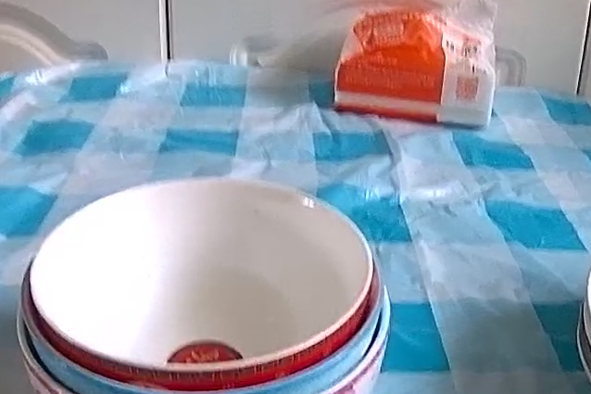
Operator: Hooking the orange-and-white soft tissue pack and towing it leftward across the picture would take it which way, away from the centre or toward the centre?
A) toward the centre B) away from the centre
Robot: A
Operator: When the orange-and-white soft tissue pack is dragged toward the photo's centre, which side of it trails, right or left?
A) right B) left
Robot: A
